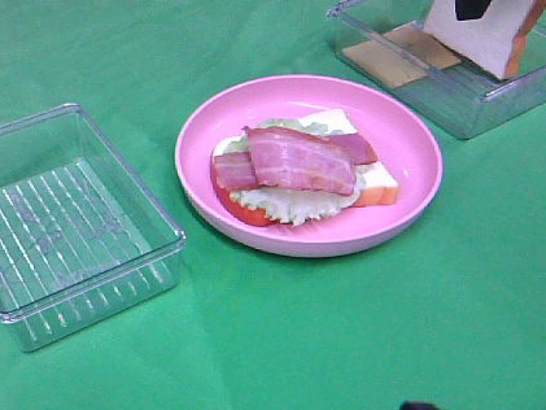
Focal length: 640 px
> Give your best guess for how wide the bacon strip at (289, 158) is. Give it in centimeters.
4.5 cm
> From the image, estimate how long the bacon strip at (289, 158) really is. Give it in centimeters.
7.9 cm
